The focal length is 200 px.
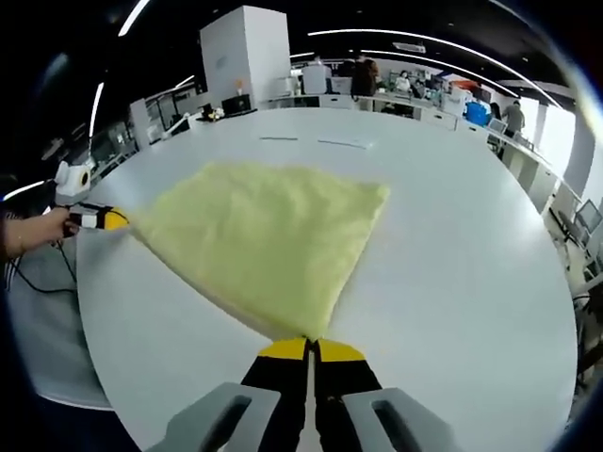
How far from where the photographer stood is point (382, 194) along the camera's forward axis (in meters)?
0.238

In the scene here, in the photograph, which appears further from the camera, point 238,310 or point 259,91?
point 259,91

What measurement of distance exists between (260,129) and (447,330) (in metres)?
0.703

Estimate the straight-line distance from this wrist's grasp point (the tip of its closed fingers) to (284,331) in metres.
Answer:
0.029

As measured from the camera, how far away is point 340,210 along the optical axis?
215mm

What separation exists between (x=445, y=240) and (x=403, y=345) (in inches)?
5.00

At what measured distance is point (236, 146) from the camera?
0.461 metres

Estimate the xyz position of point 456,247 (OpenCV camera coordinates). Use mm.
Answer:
(157, 2, 171)

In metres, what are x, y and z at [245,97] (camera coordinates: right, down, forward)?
(-0.881, -2.057, 2.113)

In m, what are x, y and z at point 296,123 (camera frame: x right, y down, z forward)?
(-0.042, -0.410, 0.583)

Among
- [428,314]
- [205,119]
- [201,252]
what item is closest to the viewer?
[428,314]

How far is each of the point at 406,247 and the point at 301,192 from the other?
14.2cm

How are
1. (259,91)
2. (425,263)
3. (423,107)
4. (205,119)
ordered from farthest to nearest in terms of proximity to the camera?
(259,91) > (423,107) > (205,119) > (425,263)

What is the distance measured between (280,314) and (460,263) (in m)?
0.176

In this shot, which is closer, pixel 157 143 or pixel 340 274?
pixel 340 274

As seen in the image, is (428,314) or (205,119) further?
(205,119)

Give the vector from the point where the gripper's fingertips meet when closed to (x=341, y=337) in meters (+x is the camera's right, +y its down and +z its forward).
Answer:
(0.011, 0.008, -0.002)

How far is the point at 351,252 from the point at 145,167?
33.23 inches

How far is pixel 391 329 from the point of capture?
12.5cm

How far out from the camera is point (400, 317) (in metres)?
0.130

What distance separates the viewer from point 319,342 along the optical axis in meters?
0.099

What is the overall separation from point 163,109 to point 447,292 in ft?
21.757

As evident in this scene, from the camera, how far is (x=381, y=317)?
132 mm

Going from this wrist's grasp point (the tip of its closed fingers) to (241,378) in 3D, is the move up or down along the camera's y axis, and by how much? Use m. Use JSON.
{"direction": "down", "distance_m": 0.034}

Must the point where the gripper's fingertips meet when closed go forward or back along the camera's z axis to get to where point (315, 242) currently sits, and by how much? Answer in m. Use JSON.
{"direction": "forward", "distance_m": 0.056}

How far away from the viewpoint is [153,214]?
0.258 m

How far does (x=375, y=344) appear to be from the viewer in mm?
119
